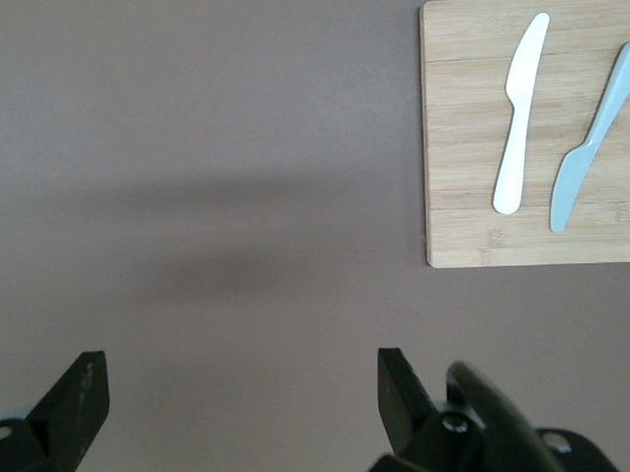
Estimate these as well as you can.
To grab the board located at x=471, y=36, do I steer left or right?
right

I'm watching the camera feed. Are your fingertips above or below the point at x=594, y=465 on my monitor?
above

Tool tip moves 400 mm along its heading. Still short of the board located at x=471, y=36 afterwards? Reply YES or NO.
NO

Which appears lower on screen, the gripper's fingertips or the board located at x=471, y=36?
the gripper's fingertips

